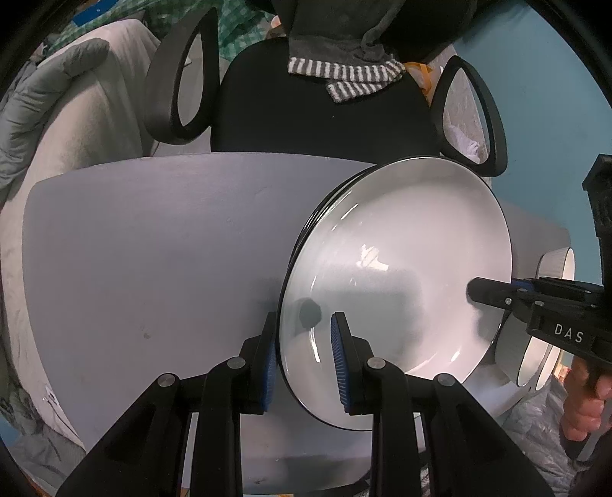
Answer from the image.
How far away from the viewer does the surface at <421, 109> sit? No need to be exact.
Around 40cm.
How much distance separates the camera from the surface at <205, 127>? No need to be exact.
Around 33cm.
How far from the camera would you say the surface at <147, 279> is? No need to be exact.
Around 14cm.
